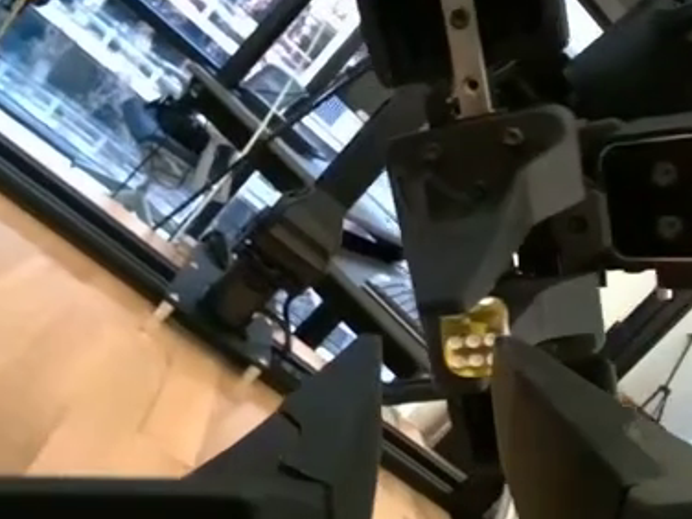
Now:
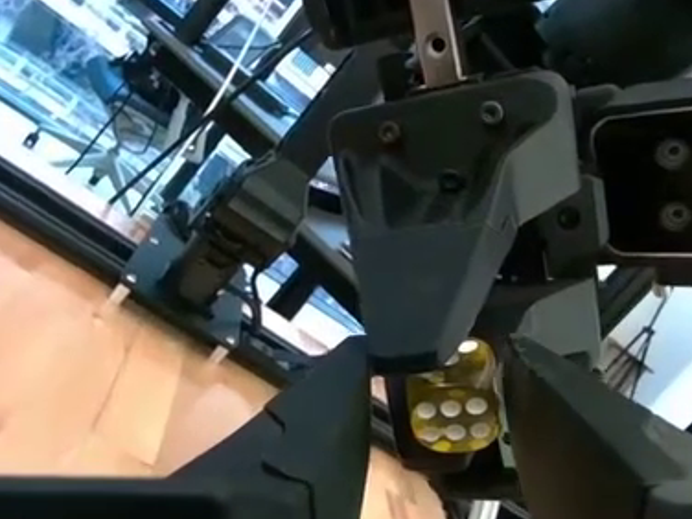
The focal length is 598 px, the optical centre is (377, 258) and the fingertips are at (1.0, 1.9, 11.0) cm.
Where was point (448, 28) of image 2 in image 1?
[480, 72]
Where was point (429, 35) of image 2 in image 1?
[466, 77]
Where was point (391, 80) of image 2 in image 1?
[434, 112]
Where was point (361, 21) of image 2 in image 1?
[413, 65]
